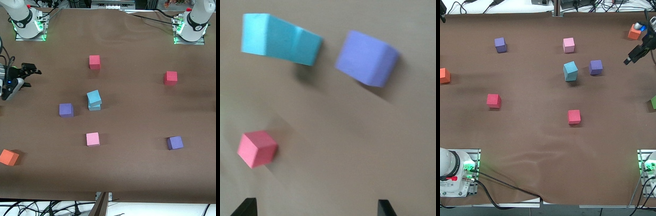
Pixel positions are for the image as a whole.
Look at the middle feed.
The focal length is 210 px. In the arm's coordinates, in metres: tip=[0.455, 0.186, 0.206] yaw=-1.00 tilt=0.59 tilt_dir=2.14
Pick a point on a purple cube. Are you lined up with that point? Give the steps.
Purple cube: at (367, 58)
Where the gripper would land: (397, 152)
Gap right in the picture ≈ -0.027 m
Gap up in the picture ≈ 0.142 m
Picture right, in the arm's axes = (cos(yaw), sin(yaw)) = (cos(-1.00), sin(-1.00)) = (0.540, -0.841)
Picture up, in the arm's axes = (-sin(yaw), cos(yaw)) = (0.841, 0.540)
Move = gap right * picture right + gap up * picture up = -0.027 * (0.540, -0.841) + 0.142 * (0.841, 0.540) = (0.105, 0.099) m
New position = tip + move = (0.455, 0.186) + (0.105, 0.099) = (0.560, 0.285) m
Length of the move = sqrt(0.105^2 + 0.099^2) = 0.144 m
Lined up (within 0.02 m)? 0.144 >= 0.02, so no
